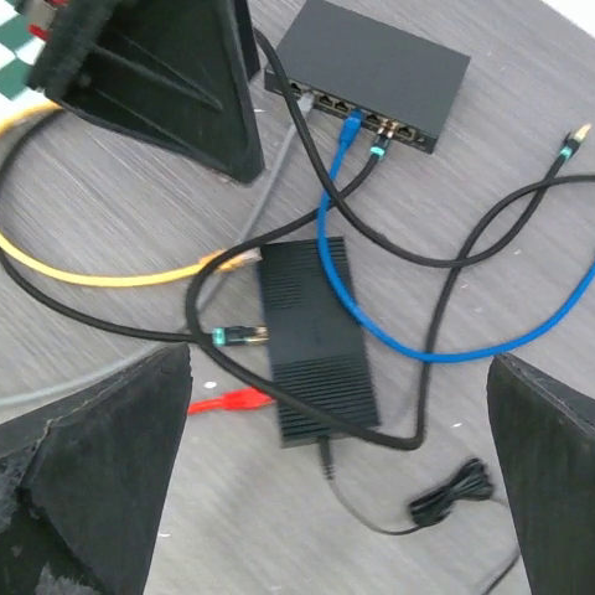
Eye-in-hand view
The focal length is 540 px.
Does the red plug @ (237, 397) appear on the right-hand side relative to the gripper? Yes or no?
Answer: No.
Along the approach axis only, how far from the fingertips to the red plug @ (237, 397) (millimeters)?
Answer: Approx. 92 mm.
